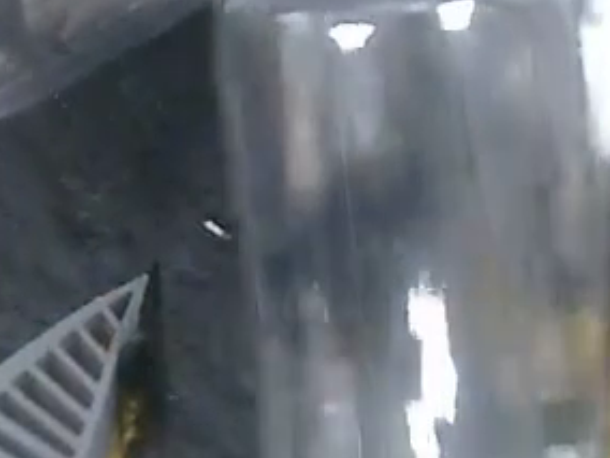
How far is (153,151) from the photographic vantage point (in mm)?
141

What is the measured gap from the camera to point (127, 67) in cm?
13.5

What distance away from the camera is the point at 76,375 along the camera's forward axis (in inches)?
4.45

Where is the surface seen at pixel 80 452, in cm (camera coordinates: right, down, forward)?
(-2.4, 2.4, 10.5)

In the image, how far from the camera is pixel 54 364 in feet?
0.37

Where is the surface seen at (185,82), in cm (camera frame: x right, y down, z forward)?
(-1.7, -2.0, 13.5)

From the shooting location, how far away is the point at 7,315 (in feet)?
0.50

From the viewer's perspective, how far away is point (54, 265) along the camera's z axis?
0.491ft

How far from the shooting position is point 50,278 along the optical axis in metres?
0.15

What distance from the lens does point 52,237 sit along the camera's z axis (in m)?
0.15

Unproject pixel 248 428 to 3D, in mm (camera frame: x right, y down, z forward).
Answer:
(-9, 31, 156)

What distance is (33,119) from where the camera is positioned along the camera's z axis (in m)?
0.14
